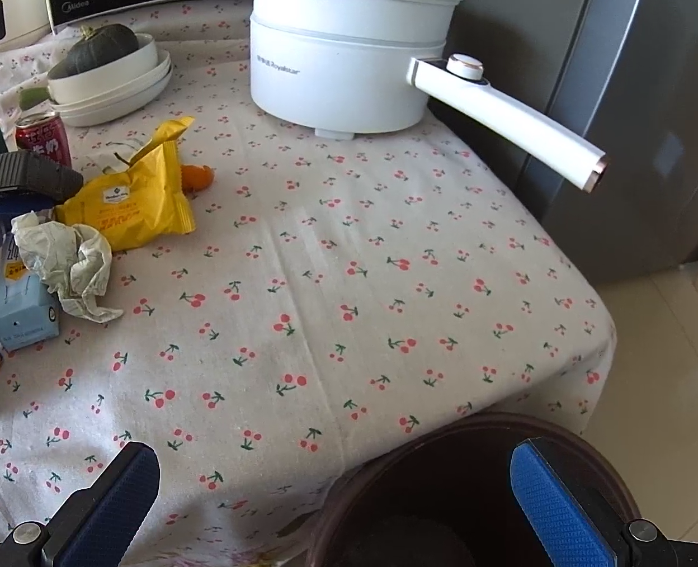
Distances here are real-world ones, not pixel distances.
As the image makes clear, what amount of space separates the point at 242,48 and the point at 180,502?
2.011ft

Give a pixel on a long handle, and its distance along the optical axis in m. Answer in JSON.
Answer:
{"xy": [510, 115], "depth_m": 0.330}

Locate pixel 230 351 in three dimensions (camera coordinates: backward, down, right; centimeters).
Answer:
(-24.1, 4.1, -7.2)

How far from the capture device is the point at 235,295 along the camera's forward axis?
272 millimetres

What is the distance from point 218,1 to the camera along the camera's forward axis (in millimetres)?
485

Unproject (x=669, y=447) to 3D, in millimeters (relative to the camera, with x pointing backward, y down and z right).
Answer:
(-550, 290, 612)

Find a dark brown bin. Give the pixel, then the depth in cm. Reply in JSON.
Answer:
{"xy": [448, 557], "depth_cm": 42.6}

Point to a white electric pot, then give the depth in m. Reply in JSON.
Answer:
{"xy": [348, 53], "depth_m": 0.354}

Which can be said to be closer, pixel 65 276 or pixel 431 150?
pixel 65 276

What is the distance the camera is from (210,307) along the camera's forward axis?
0.862ft

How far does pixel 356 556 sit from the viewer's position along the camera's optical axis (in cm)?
41.5

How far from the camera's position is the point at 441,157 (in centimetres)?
43.9

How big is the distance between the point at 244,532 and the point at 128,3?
24.86 inches

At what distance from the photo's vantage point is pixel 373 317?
0.274 m

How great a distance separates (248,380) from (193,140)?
29.6 cm

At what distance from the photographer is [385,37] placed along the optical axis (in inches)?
13.55

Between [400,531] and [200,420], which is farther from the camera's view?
[400,531]

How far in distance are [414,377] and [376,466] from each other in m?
0.061

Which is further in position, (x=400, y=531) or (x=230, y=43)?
(x=230, y=43)

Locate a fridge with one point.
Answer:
(672, 109)

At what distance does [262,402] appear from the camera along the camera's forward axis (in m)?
0.223
